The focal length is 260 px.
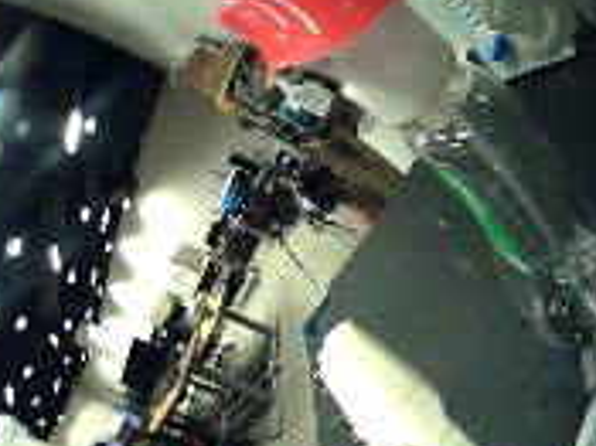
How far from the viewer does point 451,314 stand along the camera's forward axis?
26.1 cm

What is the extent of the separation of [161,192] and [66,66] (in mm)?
3352

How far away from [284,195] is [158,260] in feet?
11.217

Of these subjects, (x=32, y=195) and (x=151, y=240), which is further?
(x=151, y=240)

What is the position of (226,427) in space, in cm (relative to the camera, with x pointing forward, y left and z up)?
(203.4, 60.1, -204.9)

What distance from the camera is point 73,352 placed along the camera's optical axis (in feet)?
14.892

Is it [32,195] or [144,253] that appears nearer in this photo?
[32,195]

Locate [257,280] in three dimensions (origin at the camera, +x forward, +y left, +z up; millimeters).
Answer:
(4265, 661, -965)

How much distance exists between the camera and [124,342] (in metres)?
5.036

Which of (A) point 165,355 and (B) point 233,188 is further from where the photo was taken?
(B) point 233,188

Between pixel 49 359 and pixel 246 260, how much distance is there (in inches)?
211.38

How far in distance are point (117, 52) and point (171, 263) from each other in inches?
172.57

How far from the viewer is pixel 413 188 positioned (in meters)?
0.445

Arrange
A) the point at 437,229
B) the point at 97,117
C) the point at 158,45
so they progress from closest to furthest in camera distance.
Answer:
the point at 437,229 → the point at 158,45 → the point at 97,117

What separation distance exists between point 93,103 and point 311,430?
5072mm

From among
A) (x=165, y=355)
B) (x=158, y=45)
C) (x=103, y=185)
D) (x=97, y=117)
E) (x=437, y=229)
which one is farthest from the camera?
(x=103, y=185)

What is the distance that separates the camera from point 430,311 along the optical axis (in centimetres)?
28.9

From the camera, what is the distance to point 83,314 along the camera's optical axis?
4.804 m

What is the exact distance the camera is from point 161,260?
541.2 cm

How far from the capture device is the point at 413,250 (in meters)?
0.373

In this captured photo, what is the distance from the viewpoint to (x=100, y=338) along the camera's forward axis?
487.6 cm

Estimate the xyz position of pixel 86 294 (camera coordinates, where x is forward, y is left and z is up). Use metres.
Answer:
(4.744, 5.072, -1.611)

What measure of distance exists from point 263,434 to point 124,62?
18.412ft
